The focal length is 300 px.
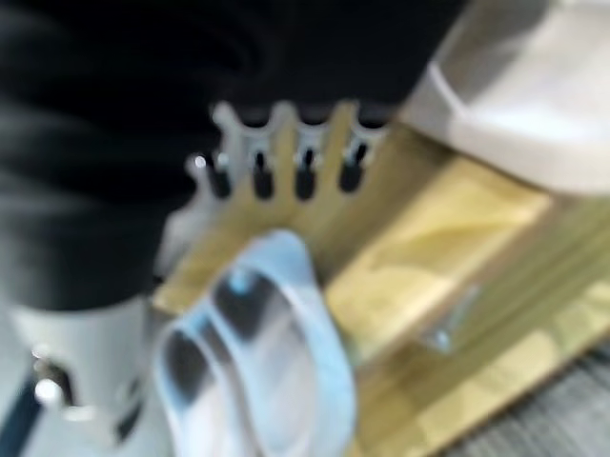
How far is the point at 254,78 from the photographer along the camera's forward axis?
0.225 ft

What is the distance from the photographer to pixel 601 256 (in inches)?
12.83

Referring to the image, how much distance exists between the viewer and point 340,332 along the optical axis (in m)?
0.228

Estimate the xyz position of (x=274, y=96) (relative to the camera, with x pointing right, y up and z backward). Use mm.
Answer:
(-4, 37, -77)

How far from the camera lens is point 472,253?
7.46 inches

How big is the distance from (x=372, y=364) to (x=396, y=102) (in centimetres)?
17.7

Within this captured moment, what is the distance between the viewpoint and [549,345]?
335mm

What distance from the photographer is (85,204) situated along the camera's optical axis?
0.208ft

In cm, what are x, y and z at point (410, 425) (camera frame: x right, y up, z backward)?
(16.3, -24.9, -41.2)

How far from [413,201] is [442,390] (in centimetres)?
29.4

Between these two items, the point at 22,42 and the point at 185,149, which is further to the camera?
the point at 185,149

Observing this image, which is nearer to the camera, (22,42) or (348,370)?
(22,42)

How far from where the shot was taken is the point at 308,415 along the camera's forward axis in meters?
0.192

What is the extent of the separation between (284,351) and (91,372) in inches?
4.74

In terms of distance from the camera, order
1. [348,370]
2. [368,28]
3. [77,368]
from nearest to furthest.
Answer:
[368,28]
[77,368]
[348,370]

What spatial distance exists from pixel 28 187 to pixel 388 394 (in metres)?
0.487

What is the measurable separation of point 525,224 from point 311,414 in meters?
0.174

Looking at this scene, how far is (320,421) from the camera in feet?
0.604

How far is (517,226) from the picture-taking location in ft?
0.587

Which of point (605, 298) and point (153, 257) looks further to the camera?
point (605, 298)

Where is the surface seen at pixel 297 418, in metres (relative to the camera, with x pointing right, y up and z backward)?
(0.005, -0.114, -0.197)

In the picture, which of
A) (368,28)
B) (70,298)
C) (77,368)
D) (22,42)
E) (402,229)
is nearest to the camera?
(22,42)

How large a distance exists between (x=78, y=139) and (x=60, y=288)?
0.052 m
